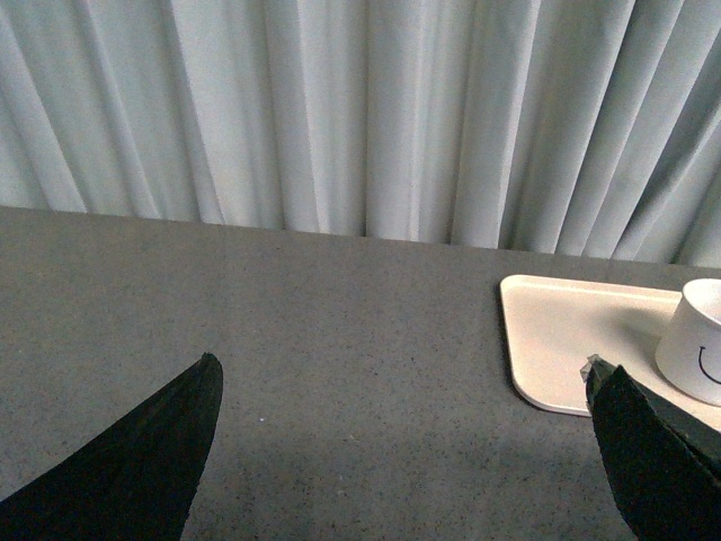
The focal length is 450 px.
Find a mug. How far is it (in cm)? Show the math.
Location: (697, 342)
Opposite edges: (687, 282), (687, 395)
Apparent span = 395 - 282 = 113 px
Actual span ~ 10.7 cm
Distance = focal length * actual span / apparent span = 450 * 10.7 / 113 = 42.6 cm
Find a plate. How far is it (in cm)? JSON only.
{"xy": [563, 339], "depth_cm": 49.5}
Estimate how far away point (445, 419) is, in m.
0.395
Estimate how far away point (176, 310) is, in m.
0.531
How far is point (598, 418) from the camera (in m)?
0.094
